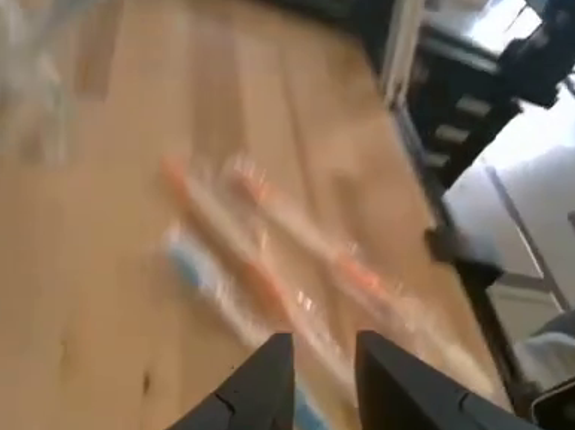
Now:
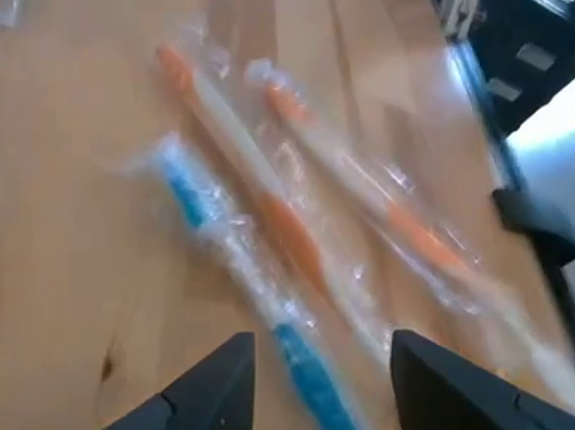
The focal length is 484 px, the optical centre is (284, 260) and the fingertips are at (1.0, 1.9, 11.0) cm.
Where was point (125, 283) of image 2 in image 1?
[152, 331]
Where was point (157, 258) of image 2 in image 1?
[170, 312]
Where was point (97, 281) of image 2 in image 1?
[134, 332]
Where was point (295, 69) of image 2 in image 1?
[261, 157]
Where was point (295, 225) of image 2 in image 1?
[264, 278]
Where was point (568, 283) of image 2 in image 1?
[491, 300]
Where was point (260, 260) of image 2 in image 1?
[241, 306]
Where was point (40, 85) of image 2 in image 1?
[84, 202]
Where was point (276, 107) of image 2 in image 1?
[247, 191]
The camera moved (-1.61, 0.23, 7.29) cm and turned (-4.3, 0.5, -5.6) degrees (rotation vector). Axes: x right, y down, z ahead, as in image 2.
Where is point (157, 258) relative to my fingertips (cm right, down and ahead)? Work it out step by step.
In image 1: (170, 312)
Lens distortion: small
Corrected for the turn = (170, 312) rotated by (4.3, -0.5, 5.6) degrees = (163, 264)
Disparity in x = 163 - 157 = 6 px, too small to triangulate
Depth ≈ 14.6 cm
Right of the camera = (x - centre x) * depth / focal length = (157 - 284) * 14.6 / 484 = -3.8 cm
Down from the camera = (y - centre y) * depth / focal length = (258 - 260) * 14.6 / 484 = -0.1 cm
From the fingertips = (right, down, depth) - fingertips = (-3.8, -0.1, 14.6) - (1.0, 1.9, 11.0) = (-4.8, -2.0, 3.6) cm
Would the fingertips close on that exact spot? no
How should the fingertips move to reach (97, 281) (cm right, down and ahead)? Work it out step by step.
In image 1: (134, 332)
Lens distortion: small
Corrected for the turn = (134, 332) rotated by (4.3, -0.5, 5.6) degrees = (126, 280)
Disparity in x = 126 - 97 = 29 px
Pixels from centre = 126 - 284 = -158 px
Depth = (focal length * move right - pixels from centre * move ahead) / disparity = (484 * (-1.61) - (-158) * 7.29) / 29 = (-779.24 - (-1151.82)) / 29 = 372.58 / 29 = 12.8 cm
Right of the camera = (x - centre x) * depth / focal length = (97 - 284) * 12.8 / 484 = -4.9 cm
Down from the camera = (y - centre y) * depth / focal length = (281 - 260) * 12.8 / 484 = 0.6 cm
From the fingertips = (right, down, depth) - fingertips = (-4.9, 0.6, 12.8) - (1.0, 1.9, 11.0) = (-5.9, -1.3, 1.8) cm
Would the fingertips close on that exact spot? no
